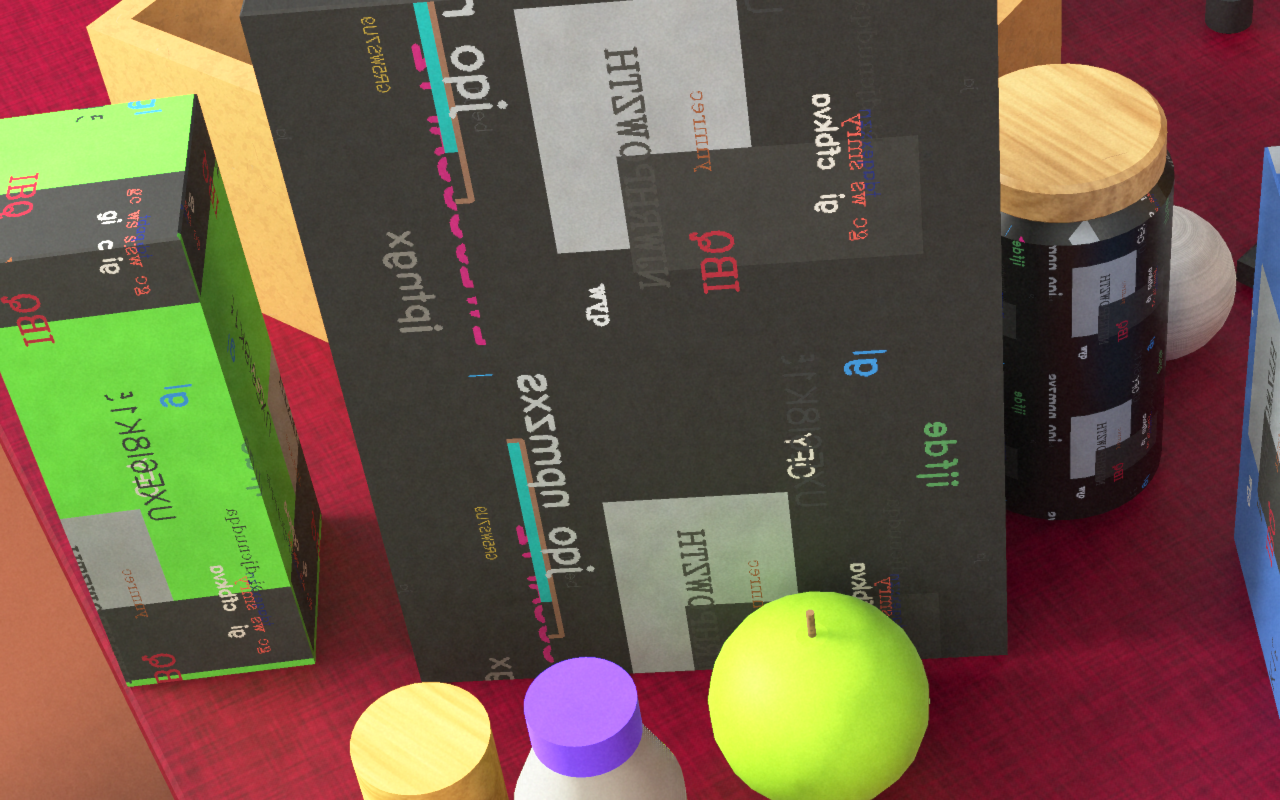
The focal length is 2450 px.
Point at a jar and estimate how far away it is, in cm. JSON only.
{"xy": [1082, 287], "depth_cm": 76.2}
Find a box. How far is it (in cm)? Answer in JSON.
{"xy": [155, 391], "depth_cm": 74.3}
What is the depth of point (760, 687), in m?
0.731
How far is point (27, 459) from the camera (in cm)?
92.5
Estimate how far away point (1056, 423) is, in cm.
80.3
